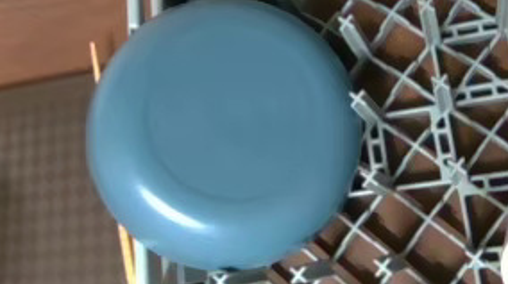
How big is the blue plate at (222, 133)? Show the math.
Physical size ≈ 18.2 cm
Edge pixels: (128, 39), (319, 230)
Apparent size = sqrt((319 - 128)^2 + (230 - 39)^2) = 270 px
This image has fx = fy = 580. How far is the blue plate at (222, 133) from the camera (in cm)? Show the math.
Distance = focal length * physical size / apparent size = 580 * 18.2 / 270 = 39.1 cm
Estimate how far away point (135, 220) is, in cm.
37.7
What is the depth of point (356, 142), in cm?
40.5
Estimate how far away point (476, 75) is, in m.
0.43
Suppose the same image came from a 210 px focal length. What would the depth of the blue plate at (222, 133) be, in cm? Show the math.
Distance = focal length * physical size / apparent size = 210 * 18.2 / 270 = 14.2 cm
